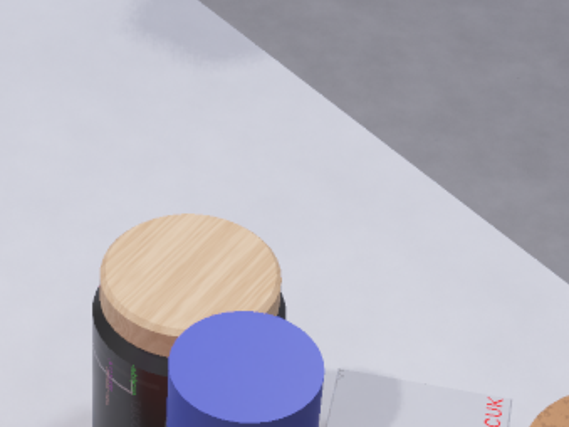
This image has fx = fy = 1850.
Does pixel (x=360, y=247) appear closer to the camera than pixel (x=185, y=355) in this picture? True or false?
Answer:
false
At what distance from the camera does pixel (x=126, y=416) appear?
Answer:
691 mm
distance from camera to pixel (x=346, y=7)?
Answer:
2427 mm
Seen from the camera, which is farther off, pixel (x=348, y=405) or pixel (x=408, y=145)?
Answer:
pixel (x=408, y=145)
